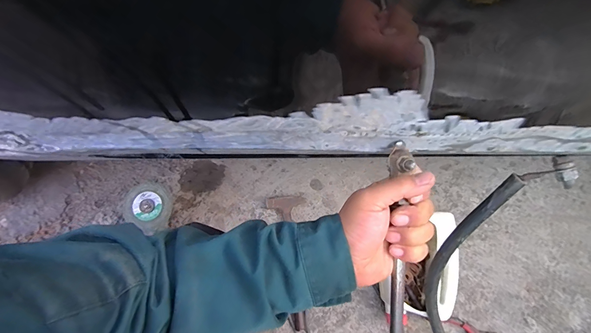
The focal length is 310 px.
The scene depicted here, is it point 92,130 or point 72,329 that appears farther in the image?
point 92,130

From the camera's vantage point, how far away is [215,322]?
284 mm

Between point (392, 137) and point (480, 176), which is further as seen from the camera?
point (480, 176)

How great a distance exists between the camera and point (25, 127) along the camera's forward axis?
0.913 ft

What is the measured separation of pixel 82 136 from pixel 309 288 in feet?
0.854

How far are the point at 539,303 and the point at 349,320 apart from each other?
0.447 meters

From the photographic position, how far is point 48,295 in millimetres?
215

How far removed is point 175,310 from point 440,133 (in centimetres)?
29.6

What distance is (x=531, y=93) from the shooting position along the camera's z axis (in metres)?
0.246

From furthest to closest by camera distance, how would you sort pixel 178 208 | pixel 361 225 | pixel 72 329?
pixel 178 208 > pixel 361 225 > pixel 72 329

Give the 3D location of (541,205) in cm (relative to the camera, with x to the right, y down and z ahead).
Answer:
(61.3, 9.7, 78.3)

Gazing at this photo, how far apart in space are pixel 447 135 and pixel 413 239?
108 mm

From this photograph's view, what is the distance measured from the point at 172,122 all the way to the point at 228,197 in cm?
49.1

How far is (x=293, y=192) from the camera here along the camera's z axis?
763mm

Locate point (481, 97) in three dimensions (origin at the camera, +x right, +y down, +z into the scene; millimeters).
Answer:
(141, -52, 239)

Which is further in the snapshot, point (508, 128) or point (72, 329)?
point (508, 128)

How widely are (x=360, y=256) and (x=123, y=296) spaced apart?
8.31 inches

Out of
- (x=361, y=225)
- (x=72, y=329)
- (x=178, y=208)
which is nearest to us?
(x=72, y=329)

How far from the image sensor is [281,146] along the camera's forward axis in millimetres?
330

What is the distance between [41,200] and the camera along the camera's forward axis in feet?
2.437

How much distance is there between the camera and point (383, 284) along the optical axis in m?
0.682

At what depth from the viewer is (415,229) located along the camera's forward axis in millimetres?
307

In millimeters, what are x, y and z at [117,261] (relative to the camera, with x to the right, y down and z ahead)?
(-154, 82, 273)
